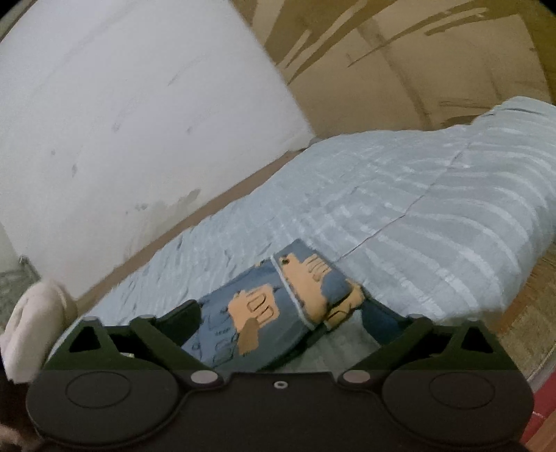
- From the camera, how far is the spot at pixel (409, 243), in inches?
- Approx. 7.1 in.
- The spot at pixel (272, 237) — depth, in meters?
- Approx. 0.361 m.
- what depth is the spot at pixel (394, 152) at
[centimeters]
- Approx. 34.1 cm.
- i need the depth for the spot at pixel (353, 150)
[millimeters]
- Approx. 461 mm.
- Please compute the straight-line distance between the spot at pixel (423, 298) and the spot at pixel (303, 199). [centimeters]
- Approx. 29.6 cm.
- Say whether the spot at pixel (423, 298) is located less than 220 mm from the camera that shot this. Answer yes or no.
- Yes.
